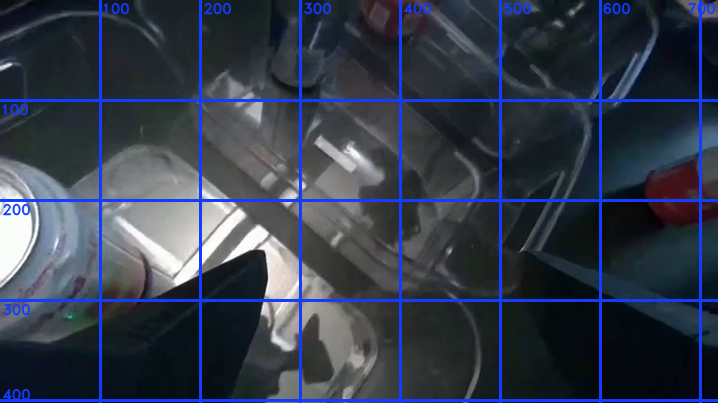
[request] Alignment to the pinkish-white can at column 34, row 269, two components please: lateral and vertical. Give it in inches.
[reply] left: 4.6, down: 0.2
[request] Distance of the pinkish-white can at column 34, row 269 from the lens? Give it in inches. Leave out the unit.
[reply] 4.6
